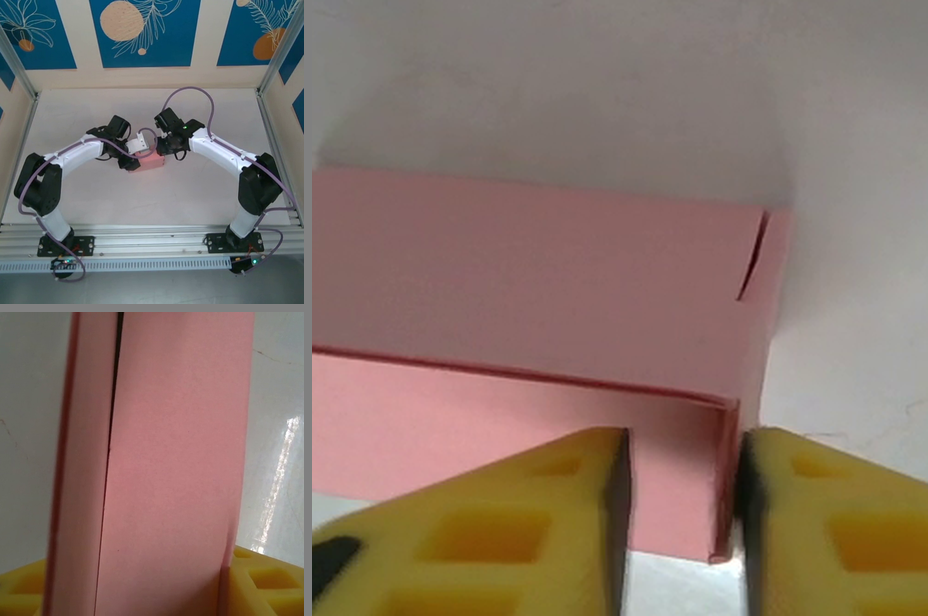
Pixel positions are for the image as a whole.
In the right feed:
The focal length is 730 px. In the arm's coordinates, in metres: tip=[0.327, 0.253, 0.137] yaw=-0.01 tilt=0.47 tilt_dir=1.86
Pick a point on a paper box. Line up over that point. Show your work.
Paper box: at (458, 270)
Where the gripper would land: (685, 463)
Gap right in the image ≈ -0.049 m
Gap up in the image ≈ 0.020 m
Image right, in the arm's axes = (cos(yaw), sin(yaw)) = (cos(-0.01), sin(-0.01)) = (1.000, -0.010)
Image up, in the arm's axes = (-sin(yaw), cos(yaw)) = (0.010, 1.000)
Move = gap right × image right + gap up × image up = -0.049 × (1.000, -0.010) + 0.020 × (0.010, 1.000) = (-0.049, 0.020) m
Target = tip + move = (0.327, 0.253) + (-0.049, 0.020) = (0.278, 0.273) m
Distance to move = √((-0.049)² + 0.020²) = 0.053 m
Lined up to begin with (within 0.02 m)? 0.053 ≥ 0.02, so no
